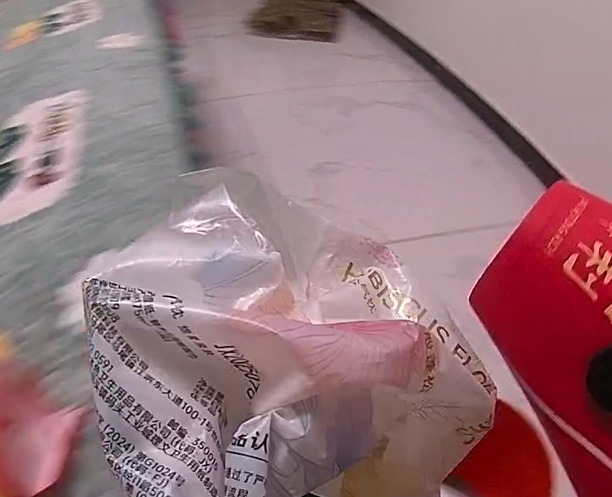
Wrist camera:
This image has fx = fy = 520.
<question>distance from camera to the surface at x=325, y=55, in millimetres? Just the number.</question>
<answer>1990</answer>
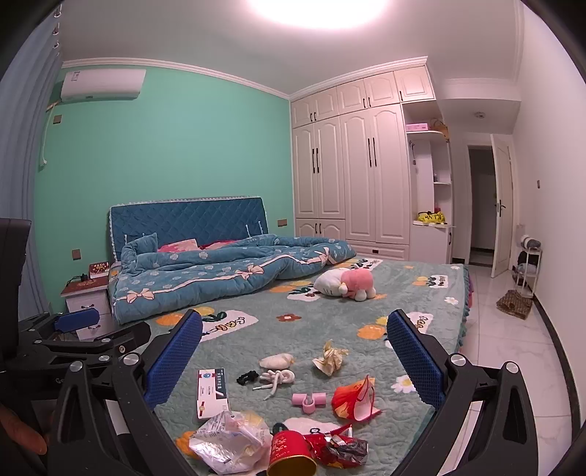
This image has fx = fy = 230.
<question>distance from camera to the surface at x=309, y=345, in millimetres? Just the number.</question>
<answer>608</answer>
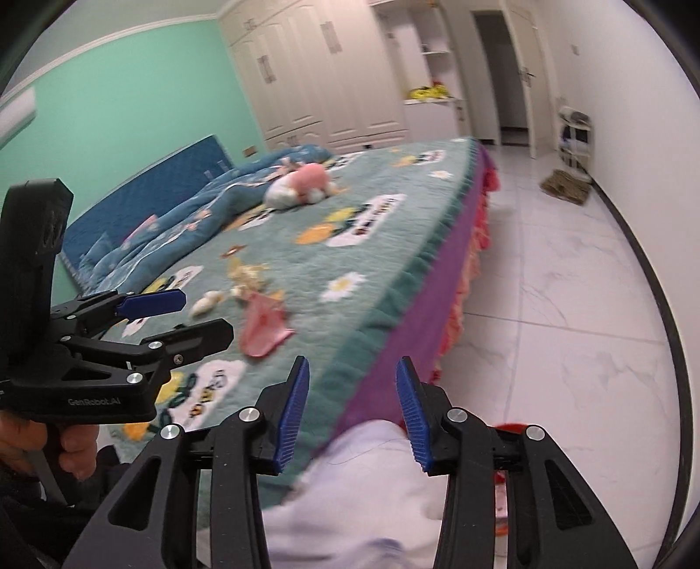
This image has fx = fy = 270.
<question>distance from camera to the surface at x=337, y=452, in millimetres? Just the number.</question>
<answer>240</answer>
